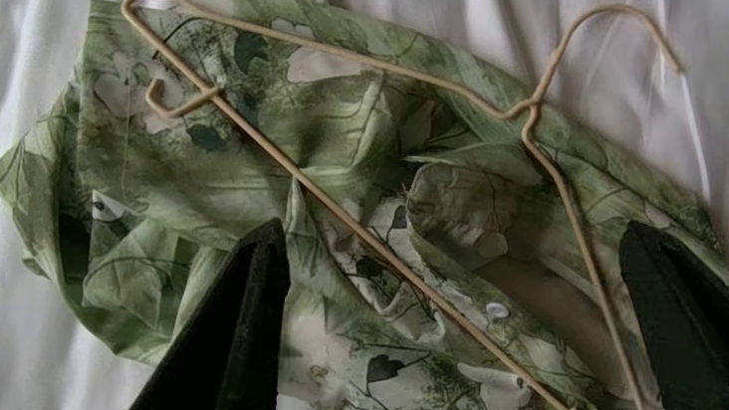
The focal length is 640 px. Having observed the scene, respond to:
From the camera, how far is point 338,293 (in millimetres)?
341

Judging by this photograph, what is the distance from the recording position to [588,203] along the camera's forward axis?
380mm

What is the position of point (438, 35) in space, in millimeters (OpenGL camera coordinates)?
(46, 102, -395)

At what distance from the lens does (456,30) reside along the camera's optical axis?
1.299 feet

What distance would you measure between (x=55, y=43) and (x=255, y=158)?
0.465 feet

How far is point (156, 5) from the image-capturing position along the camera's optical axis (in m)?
0.393

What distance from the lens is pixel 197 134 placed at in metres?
0.357

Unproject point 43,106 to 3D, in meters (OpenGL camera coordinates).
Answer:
(-0.185, 0.056, -0.390)

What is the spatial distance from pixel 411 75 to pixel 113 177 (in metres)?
0.170

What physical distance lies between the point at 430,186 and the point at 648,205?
0.142 metres

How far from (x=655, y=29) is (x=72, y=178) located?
0.356m

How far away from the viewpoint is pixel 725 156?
39.8 cm

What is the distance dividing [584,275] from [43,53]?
1.126 ft

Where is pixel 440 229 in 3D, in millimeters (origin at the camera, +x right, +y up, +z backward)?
(42, -13, -347)

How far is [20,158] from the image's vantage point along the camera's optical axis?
359 millimetres

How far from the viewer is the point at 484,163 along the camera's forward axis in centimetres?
35.0

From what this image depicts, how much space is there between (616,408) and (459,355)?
0.344 feet

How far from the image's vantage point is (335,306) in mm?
358
